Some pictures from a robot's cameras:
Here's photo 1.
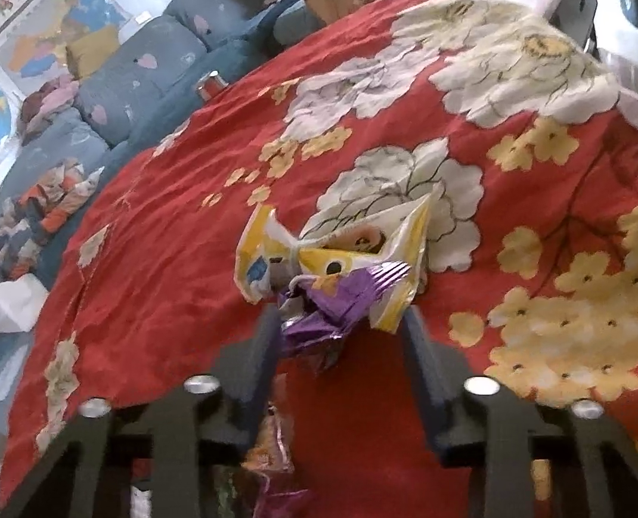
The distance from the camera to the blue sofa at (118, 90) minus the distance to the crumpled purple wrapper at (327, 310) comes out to 1846 millimetres.
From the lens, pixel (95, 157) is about 1941 millimetres away.
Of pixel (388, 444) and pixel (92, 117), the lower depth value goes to pixel (388, 444).
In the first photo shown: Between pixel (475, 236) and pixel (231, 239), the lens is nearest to pixel (475, 236).
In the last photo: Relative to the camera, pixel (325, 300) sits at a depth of 130 millimetres.
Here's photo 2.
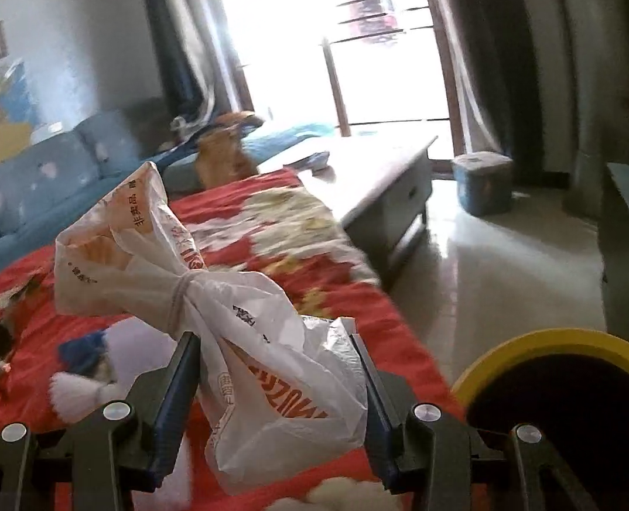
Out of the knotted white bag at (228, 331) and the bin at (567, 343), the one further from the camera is the bin.
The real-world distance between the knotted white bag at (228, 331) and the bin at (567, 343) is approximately 362 millimetres.
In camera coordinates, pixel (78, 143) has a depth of 2303 millimetres.
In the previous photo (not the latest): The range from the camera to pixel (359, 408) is 142 millimetres.
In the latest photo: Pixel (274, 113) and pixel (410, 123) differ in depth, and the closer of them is pixel (410, 123).
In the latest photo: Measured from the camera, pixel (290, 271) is 398 millimetres away.
